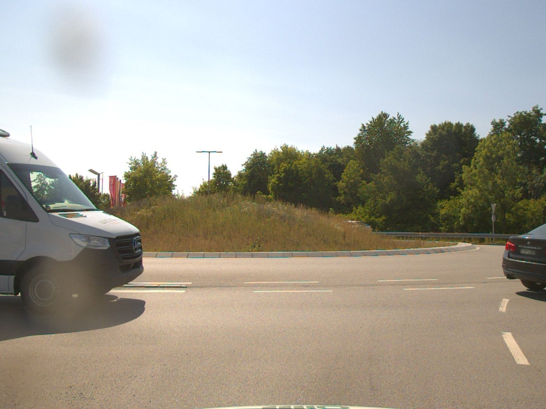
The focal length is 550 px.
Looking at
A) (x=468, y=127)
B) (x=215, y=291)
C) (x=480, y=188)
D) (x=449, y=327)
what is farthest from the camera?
(x=468, y=127)

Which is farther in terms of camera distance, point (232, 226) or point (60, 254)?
point (232, 226)

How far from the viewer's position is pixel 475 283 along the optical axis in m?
11.6

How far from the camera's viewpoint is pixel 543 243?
31.1 feet

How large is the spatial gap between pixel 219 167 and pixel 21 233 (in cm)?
7249

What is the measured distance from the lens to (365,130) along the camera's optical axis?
74423mm

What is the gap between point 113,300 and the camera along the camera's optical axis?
29.4 feet

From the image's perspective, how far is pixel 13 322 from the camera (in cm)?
740

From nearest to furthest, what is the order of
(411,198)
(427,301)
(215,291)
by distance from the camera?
(427,301) → (215,291) → (411,198)

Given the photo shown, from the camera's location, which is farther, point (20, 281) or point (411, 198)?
point (411, 198)

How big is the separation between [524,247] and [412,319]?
11.2ft

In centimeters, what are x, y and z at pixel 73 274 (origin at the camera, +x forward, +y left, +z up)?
(786, 284, -96)

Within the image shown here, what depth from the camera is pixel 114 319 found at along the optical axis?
7.53m

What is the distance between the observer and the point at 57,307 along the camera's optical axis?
8.39 metres

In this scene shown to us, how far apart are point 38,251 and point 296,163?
70956 millimetres

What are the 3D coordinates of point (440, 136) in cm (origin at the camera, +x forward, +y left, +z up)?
(6830, -2077, 812)

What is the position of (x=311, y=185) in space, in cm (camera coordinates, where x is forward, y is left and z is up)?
(7118, -490, 227)

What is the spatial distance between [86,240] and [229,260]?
8.51 metres

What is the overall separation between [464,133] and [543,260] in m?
62.0

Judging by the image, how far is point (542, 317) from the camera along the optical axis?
782 cm

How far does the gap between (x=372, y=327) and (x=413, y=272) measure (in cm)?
664

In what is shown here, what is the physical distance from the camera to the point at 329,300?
9.07 m
